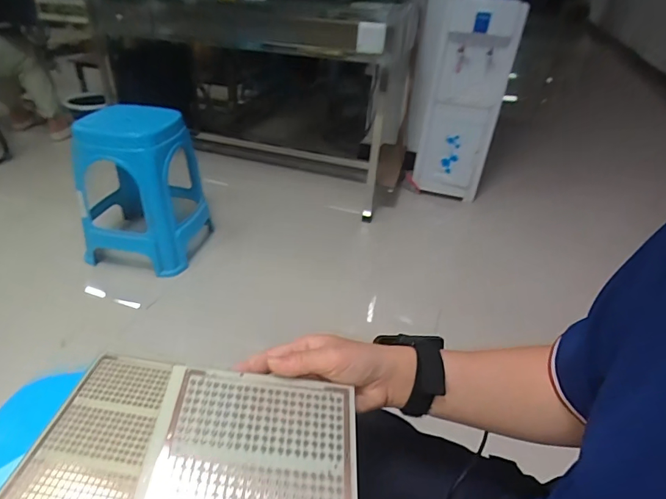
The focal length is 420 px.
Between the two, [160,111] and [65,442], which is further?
[160,111]

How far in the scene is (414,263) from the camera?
213.0 cm

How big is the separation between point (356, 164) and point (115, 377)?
142.6 centimetres

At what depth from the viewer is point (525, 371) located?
0.40 meters

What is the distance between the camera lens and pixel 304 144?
2.23 meters

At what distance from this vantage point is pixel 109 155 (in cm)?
110.6

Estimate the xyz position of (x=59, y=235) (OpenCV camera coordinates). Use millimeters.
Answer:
(-863, -44, 1282)

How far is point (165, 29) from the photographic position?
4.892 ft

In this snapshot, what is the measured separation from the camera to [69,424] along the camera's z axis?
1.397 ft

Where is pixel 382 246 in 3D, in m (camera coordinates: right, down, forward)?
(0.217, -0.016, 1.905)

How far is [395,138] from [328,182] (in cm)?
35.0

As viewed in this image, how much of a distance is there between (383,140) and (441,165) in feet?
0.91

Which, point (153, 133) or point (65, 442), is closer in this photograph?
point (65, 442)

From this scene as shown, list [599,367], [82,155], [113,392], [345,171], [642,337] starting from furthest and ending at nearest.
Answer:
[345,171] > [82,155] > [113,392] > [599,367] > [642,337]

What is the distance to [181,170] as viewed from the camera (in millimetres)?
1374

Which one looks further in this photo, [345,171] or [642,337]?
[345,171]

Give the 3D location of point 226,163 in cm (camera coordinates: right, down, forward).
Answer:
(-52.8, -42.3, 205.6)

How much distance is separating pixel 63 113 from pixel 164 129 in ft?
3.72

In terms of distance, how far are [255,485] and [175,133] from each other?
42.21 inches

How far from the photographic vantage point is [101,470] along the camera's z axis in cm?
39.2

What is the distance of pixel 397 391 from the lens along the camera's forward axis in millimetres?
384

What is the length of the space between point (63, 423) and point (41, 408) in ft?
0.14

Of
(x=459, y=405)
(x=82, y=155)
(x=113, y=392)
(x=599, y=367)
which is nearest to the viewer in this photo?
(x=599, y=367)
